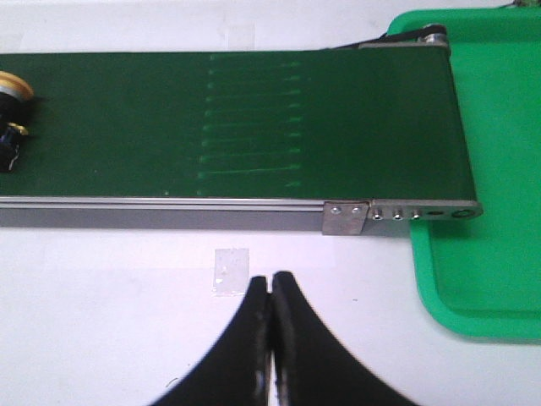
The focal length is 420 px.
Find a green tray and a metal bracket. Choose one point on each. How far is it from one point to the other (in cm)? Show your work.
Green tray: at (478, 266), depth ≈ 34.7 cm
Metal bracket: at (344, 217), depth ≈ 32.9 cm
Difference across the image ≈ 12.0 cm
Depth difference = 34.7 − 32.9 = 1.8 cm
Distance = √(difference across the image² + depth difference²) = √(12.0² + 1.8²) = 12.1 cm
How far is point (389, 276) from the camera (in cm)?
35.1
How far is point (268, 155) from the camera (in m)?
0.328
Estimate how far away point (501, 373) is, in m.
0.315
